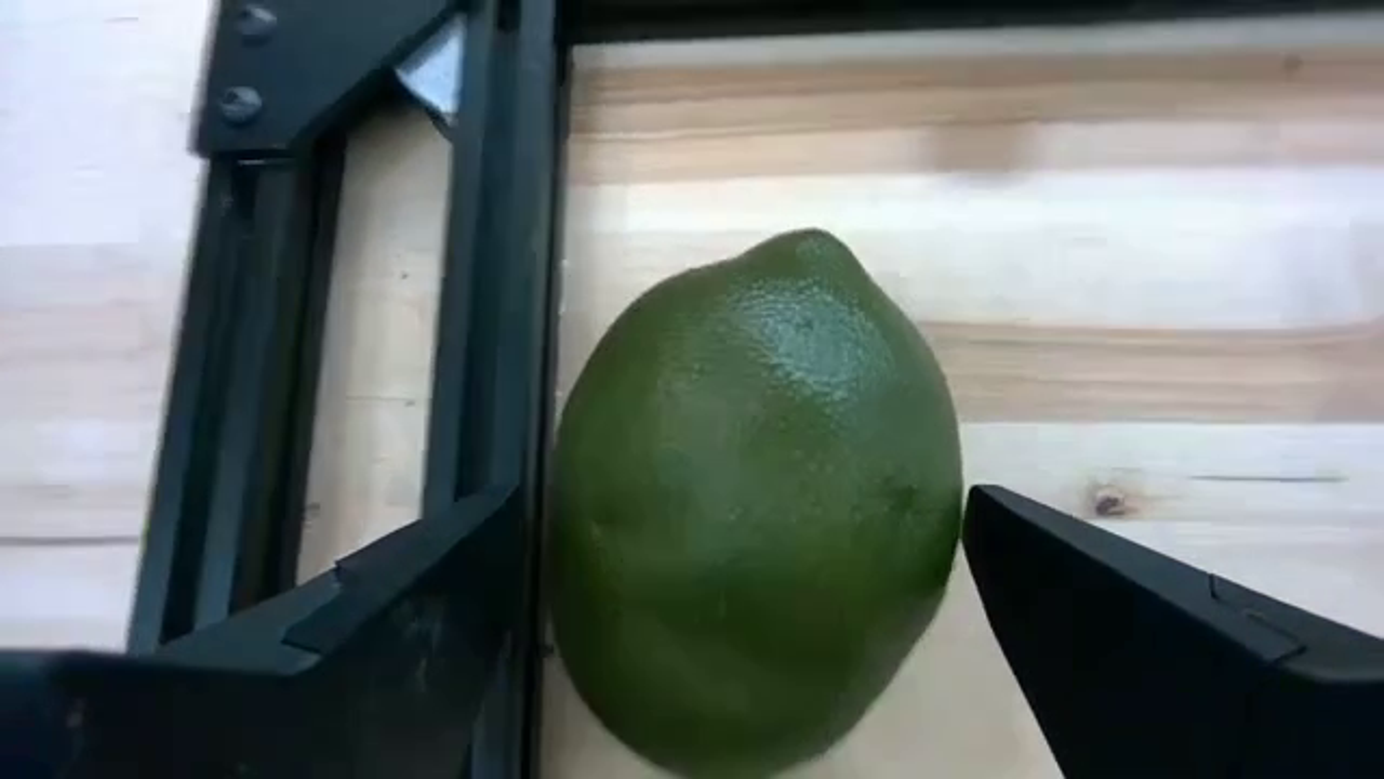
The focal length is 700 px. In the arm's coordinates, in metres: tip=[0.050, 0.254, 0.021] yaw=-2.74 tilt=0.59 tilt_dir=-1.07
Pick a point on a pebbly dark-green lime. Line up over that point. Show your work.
Pebbly dark-green lime: pixel (757, 479)
Where the gripper would land: (761, 517)
Error right in the image ≈ 0.000 m
Error up in the image ≈ 0.004 m
Image right, in the arm's axes = (cos(yaw), sin(yaw)) = (cos(-2.74), sin(-2.74)) = (-0.920, -0.391)
Image up, in the arm's axes = (-sin(yaw), cos(yaw)) = (0.391, -0.920)
Move = error right × image right + error up × image up = 0.000 × (-0.920, -0.391) + 0.004 × (0.391, -0.920) = (0.002, -0.004) m
Target = tip + move = (0.050, 0.254) + (0.002, -0.004) = (0.052, 0.250) m
Distance to move = √(0.002² + (-0.004)²) = 0.004 m
Lined up to begin with (within 0.02 m)? 0.004 < 0.02, so yes
